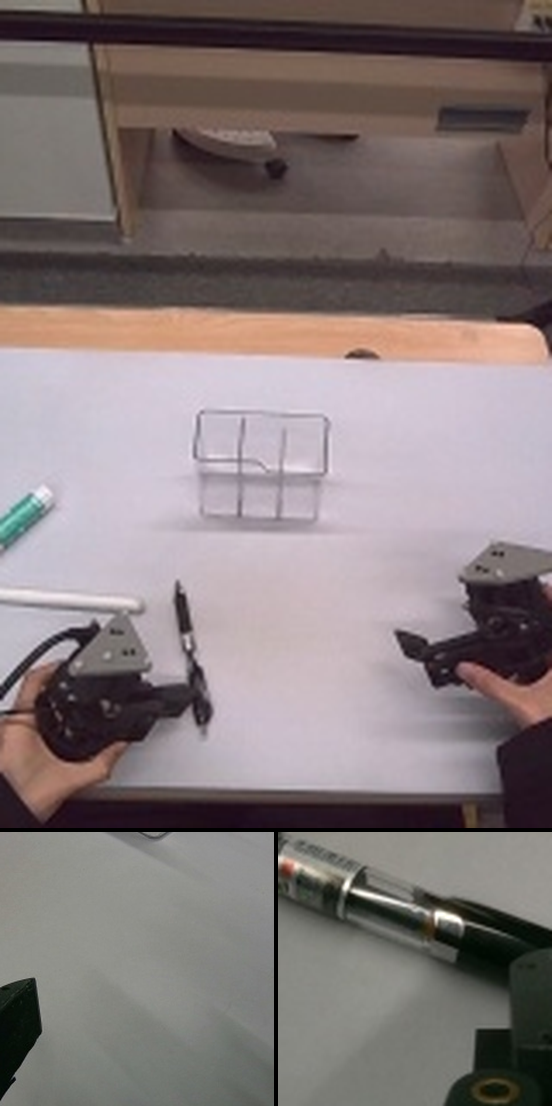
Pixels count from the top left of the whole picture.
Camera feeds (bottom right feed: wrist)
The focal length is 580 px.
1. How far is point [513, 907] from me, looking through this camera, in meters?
0.126 meters
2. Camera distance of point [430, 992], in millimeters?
116 millimeters
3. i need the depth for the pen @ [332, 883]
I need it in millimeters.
118 millimeters
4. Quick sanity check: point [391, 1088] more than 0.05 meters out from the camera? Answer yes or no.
Yes
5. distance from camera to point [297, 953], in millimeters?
119 millimeters
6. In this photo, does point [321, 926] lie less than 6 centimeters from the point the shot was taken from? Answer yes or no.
No
